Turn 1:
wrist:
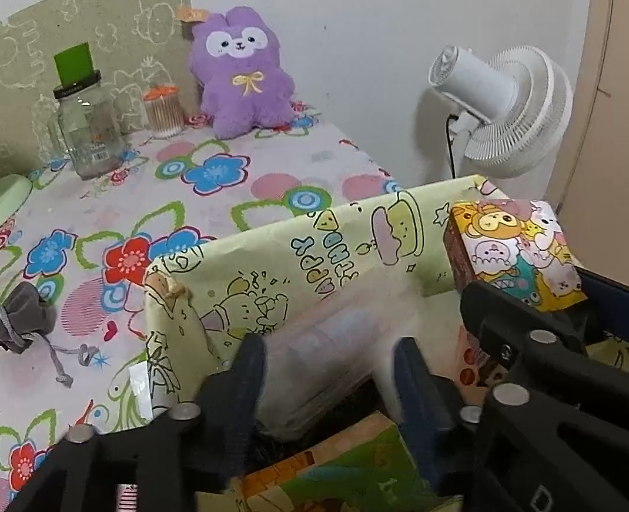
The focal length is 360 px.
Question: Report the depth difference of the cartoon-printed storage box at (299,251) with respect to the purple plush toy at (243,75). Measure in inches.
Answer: -10.6 inches

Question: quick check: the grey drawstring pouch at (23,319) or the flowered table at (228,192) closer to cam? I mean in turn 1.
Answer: the grey drawstring pouch

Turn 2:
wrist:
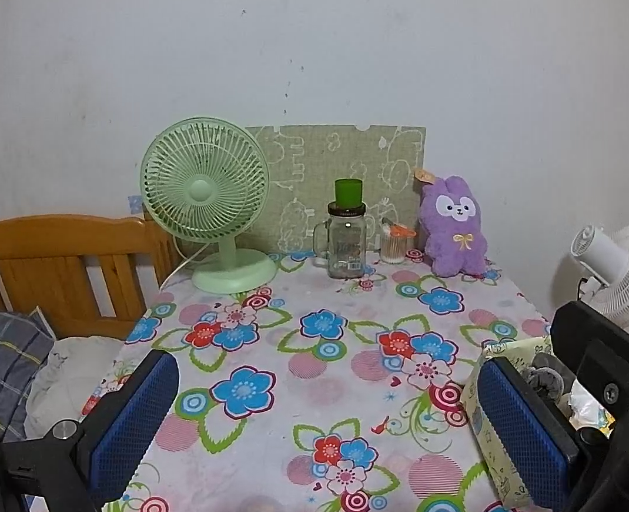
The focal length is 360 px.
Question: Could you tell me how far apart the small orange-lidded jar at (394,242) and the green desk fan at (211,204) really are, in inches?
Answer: 15.1 inches

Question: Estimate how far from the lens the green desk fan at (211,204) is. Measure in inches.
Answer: 21.7 inches

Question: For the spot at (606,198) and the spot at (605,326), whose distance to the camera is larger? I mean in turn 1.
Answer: the spot at (606,198)

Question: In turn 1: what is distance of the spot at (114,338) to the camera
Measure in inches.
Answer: 9.6 inches

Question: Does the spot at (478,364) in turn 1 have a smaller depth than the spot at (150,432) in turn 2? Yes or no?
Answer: no

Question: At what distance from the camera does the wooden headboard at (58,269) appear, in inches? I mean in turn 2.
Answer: 31.7 inches

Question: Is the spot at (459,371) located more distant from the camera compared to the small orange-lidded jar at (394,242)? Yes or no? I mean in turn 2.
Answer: no

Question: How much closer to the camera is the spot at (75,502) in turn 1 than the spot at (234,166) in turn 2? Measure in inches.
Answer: 19.4 inches

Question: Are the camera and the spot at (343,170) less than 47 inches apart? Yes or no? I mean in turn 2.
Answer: yes

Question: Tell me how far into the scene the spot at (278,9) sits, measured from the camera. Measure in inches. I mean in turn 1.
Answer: 20.0 inches

